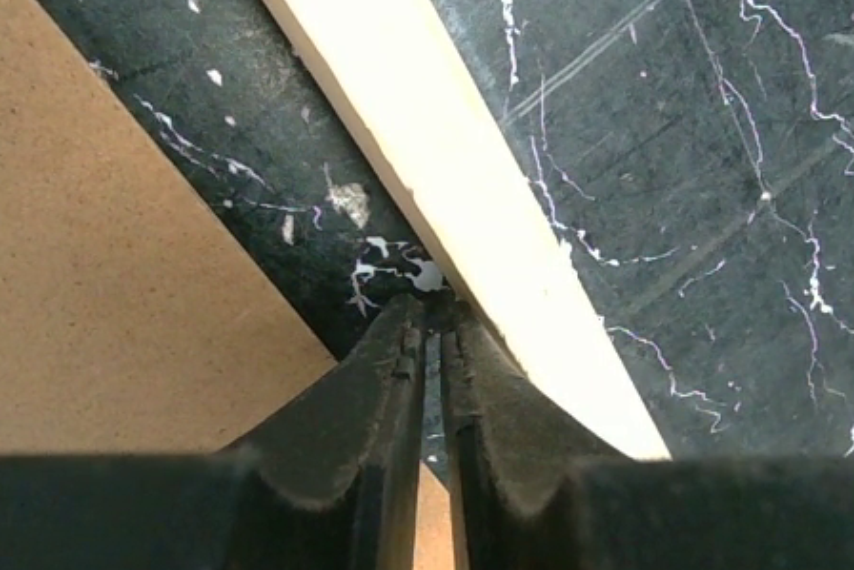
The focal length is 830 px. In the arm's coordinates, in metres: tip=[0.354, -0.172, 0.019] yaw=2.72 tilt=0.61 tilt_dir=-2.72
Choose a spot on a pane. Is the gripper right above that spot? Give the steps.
Pane: pixel (851, 4)
Spot straight below the gripper: (427, 311)
Gap right in the image ≈ 0.095 m
Gap up in the image ≈ 0.048 m
Image right, in the arm's axes = (cos(yaw), sin(yaw)) = (cos(2.72), sin(2.72)) = (-0.912, 0.409)
Image up, in the arm's axes = (-sin(yaw), cos(yaw)) = (-0.409, -0.912)
Move = gap right · image right + gap up · image up = 0.095 · (-0.912, 0.409) + 0.048 · (-0.409, -0.912) = (-0.106, -0.005) m
Target = tip + move = (0.354, -0.172) + (-0.106, -0.005) = (0.248, -0.177) m
Distance to move = √((-0.106)² + (-0.005)²) = 0.106 m
Lined up (within 0.02 m)? 0.106 ≥ 0.02, so no
